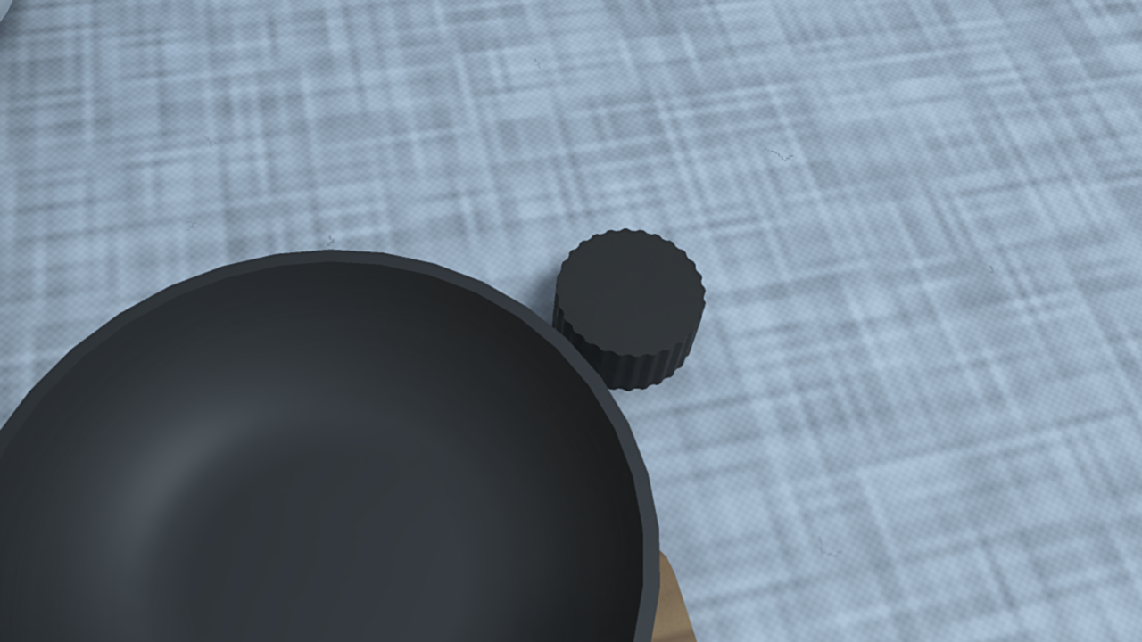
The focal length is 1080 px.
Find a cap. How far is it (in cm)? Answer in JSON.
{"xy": [629, 306], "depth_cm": 23.4}
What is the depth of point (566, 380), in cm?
21.3
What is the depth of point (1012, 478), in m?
0.238
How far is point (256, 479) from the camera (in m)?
0.219
